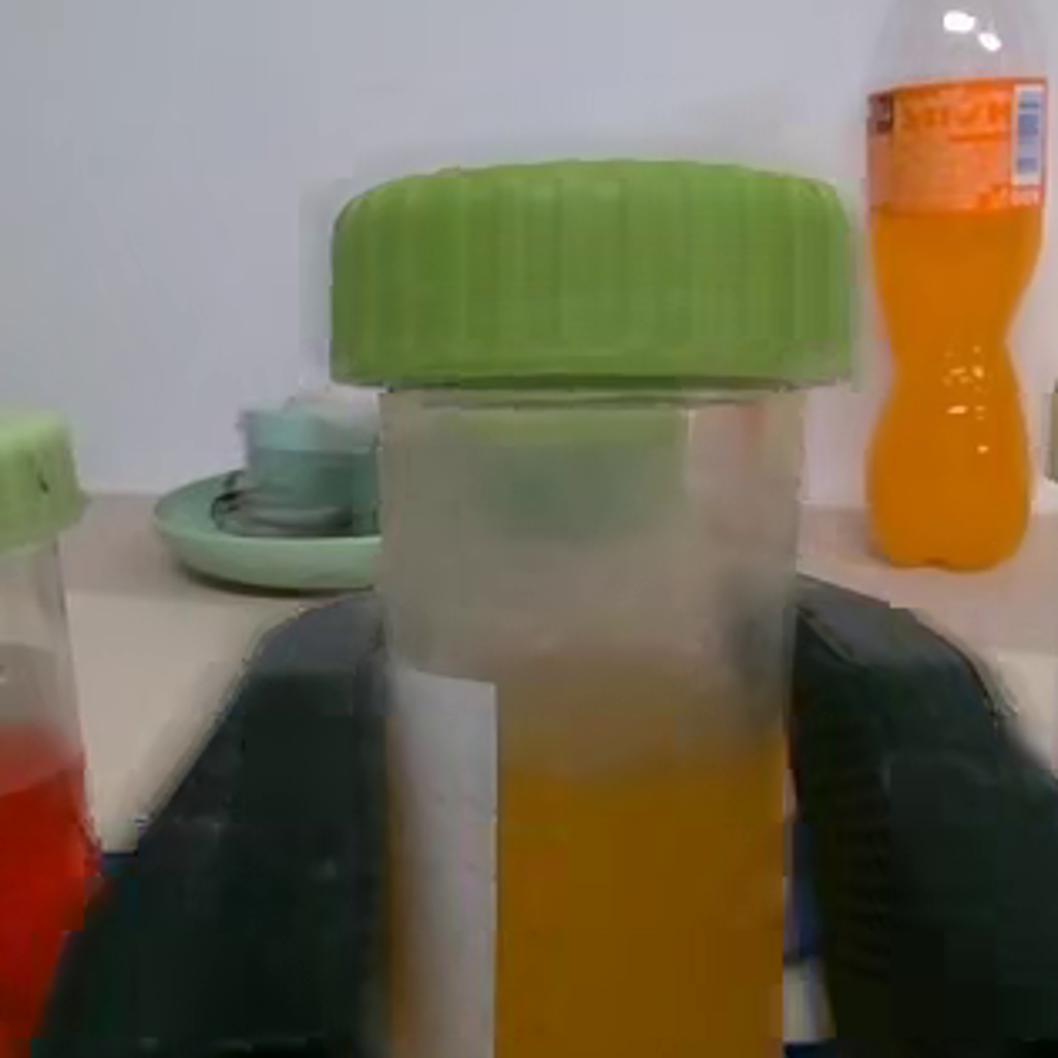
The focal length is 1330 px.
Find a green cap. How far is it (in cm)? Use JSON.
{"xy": [552, 270], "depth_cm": 7.3}
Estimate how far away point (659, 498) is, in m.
0.08
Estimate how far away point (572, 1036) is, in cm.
8.3
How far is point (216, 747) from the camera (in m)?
0.08
